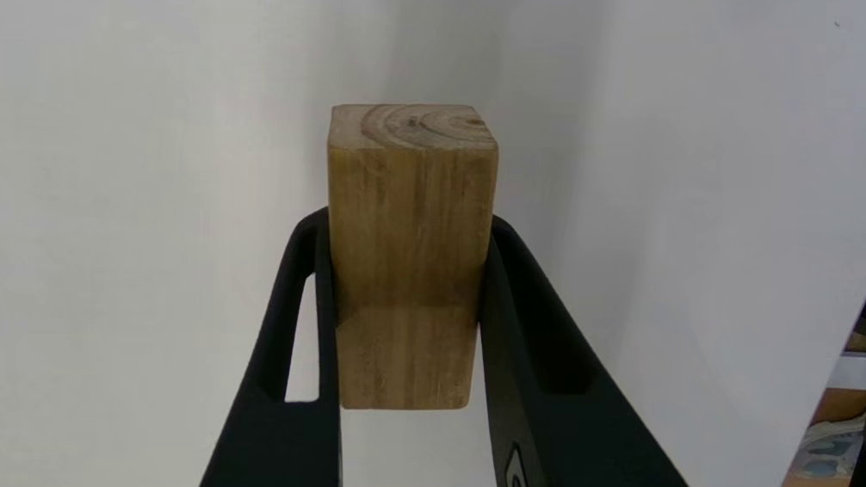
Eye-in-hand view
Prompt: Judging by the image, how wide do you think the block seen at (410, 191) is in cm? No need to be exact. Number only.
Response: 3

